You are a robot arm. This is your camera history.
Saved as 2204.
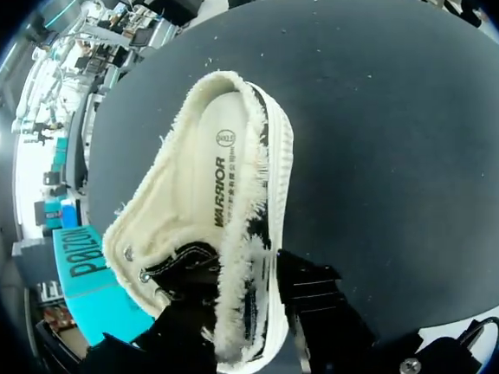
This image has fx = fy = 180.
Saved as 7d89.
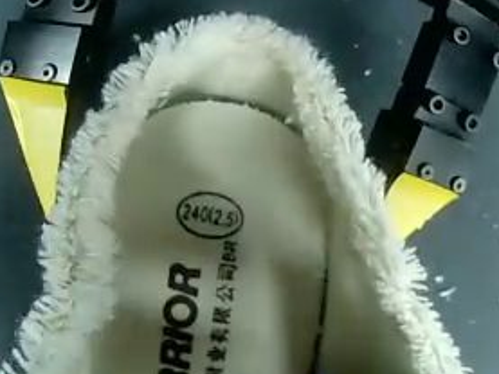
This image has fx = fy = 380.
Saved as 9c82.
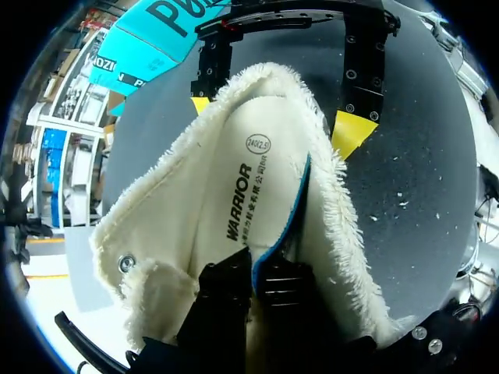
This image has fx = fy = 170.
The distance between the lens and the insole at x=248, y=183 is 3.9 inches.
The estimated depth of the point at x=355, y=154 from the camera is 3.8 inches.
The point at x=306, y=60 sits 4.4 inches from the camera.
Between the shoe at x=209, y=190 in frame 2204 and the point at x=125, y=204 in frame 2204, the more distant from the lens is the point at x=125, y=204 in frame 2204.
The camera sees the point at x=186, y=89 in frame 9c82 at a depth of 7.0 inches.
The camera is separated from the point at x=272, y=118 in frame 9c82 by 3.7 inches.
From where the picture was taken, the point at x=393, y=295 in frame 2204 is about 3.5 inches away.
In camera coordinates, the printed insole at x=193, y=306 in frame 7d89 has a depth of 4.0 inches.
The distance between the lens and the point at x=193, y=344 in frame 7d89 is 3.9 inches.
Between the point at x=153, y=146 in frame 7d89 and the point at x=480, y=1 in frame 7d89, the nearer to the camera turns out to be the point at x=480, y=1 in frame 7d89.
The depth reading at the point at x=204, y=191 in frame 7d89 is 4.1 inches.
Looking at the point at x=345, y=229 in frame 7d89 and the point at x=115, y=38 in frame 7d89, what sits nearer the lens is the point at x=345, y=229 in frame 7d89.
